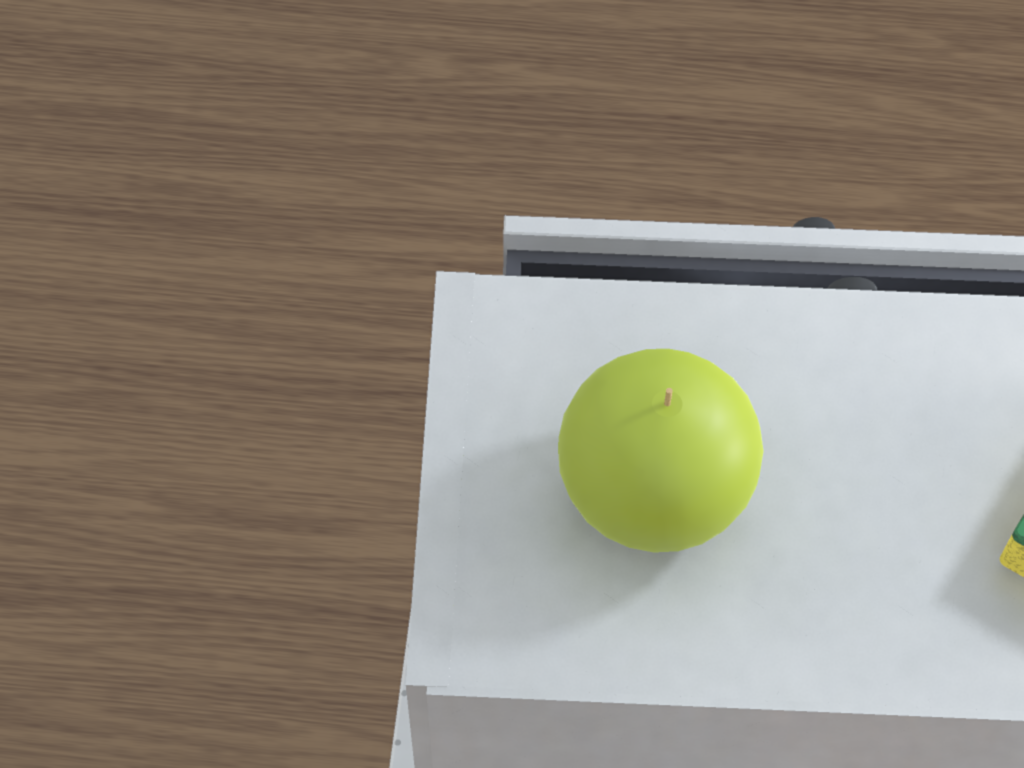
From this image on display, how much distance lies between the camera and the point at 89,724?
83.31 inches

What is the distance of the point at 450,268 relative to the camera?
2419 millimetres

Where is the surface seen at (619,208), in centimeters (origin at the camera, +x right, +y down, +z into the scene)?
(13.7, -22.4, 246.7)

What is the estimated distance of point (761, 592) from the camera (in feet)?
2.626

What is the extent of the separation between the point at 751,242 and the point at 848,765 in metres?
0.319

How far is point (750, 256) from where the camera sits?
1050mm

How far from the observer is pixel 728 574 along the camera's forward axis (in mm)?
804

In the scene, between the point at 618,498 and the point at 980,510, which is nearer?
the point at 618,498

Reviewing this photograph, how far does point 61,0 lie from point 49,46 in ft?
0.265

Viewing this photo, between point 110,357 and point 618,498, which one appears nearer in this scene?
point 618,498

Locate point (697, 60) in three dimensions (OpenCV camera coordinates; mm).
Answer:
(248, -433, 2589)

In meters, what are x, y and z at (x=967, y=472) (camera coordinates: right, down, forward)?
(0.195, 0.038, 0.829)

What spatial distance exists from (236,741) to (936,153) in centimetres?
116.8

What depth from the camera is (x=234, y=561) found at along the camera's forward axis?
7.268 ft

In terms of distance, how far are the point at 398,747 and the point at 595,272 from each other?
0.355 m

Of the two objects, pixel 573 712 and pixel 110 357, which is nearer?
pixel 573 712

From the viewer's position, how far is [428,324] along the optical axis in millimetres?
2377

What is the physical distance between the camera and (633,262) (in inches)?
41.34

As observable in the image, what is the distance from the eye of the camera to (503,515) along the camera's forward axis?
0.817 metres

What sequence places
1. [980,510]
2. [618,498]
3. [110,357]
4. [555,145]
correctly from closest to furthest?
[618,498] < [980,510] < [110,357] < [555,145]

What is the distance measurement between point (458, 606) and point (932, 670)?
19.4 centimetres

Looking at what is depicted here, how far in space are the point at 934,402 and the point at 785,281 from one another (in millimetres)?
221

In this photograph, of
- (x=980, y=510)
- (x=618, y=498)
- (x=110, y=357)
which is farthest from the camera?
(x=110, y=357)
